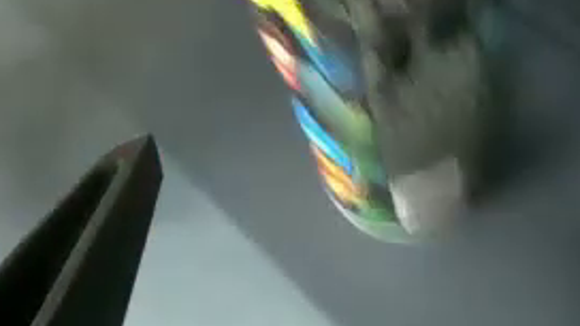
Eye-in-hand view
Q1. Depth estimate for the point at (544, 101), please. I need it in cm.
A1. Approximately 28.1 centimeters.

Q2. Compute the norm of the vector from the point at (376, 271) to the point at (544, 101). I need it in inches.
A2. I get 4.0 inches.

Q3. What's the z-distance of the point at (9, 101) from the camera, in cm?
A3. 34.0 centimeters.

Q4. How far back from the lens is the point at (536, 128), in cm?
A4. 27.6 centimeters, roughly.

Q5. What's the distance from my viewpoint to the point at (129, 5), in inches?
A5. Roughly 13.9 inches.

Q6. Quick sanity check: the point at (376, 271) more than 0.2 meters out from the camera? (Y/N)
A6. Y

